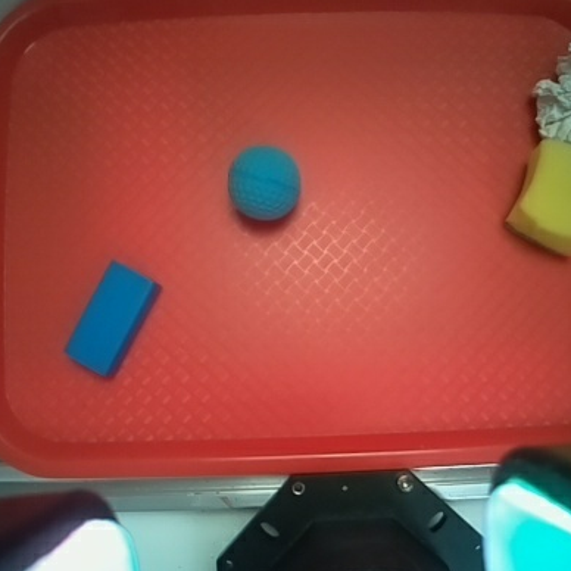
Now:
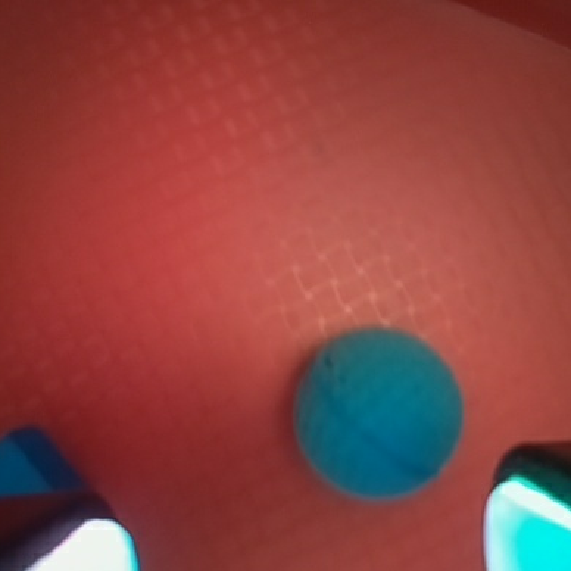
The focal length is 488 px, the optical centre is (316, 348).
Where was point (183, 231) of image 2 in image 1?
[165, 150]
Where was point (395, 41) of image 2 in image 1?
[229, 33]
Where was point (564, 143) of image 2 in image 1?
[324, 44]
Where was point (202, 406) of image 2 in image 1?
[202, 222]
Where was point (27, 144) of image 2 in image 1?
[79, 141]
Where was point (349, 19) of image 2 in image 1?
[205, 32]
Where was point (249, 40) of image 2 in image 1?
[163, 58]
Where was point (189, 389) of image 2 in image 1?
[193, 216]
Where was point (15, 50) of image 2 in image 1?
[57, 102]
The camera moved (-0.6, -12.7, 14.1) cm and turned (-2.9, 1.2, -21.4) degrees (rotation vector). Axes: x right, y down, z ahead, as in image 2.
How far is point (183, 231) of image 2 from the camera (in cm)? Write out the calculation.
In image 1: (165, 150)
Lens distortion: small
With the camera's turn undone = (165, 150) rotated by (2.9, -1.2, 21.4) degrees = (240, 75)
Shift in y = 75 - 231 = -156 px
Pixels from centre = 75 - 348 = -273 px
Depth = (focal length * move down - pixels from centre * move ahead) / shift = (488 * (-12.7) - (-273) * 14.1) / (-156) = (-6197.6 - (-3849.3)) / (-156) = -2348.3 / (-156) = 15.1 cm
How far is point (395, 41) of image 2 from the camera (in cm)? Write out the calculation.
In image 1: (229, 33)
Lens distortion: too large to triangulate
Depth: about 14.4 cm
